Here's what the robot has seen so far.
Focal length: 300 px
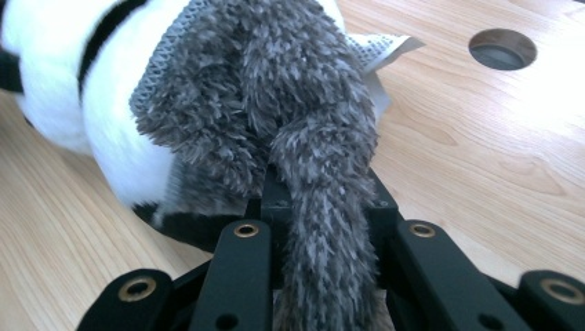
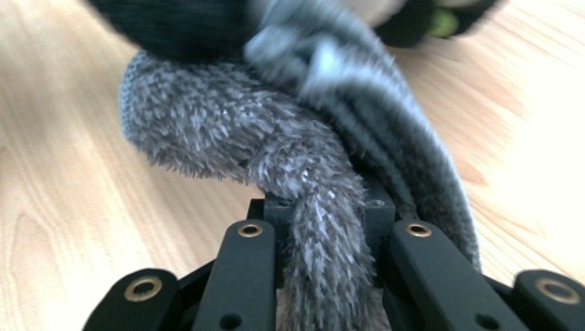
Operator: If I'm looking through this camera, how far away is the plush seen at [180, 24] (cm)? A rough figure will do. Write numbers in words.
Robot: Ten centimetres.
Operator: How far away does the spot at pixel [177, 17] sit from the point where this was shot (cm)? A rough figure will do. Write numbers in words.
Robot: Nine centimetres.
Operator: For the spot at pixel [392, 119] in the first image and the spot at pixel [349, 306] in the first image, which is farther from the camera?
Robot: The spot at pixel [392, 119] in the first image.
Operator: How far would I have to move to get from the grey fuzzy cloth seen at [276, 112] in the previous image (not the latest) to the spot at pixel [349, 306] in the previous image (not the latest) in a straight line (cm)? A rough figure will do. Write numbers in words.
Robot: Six centimetres.
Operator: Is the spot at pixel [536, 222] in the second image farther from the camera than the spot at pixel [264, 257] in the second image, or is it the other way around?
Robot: The spot at pixel [536, 222] in the second image.
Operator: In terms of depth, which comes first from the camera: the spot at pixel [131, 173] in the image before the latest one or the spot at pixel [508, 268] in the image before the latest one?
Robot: The spot at pixel [131, 173] in the image before the latest one.
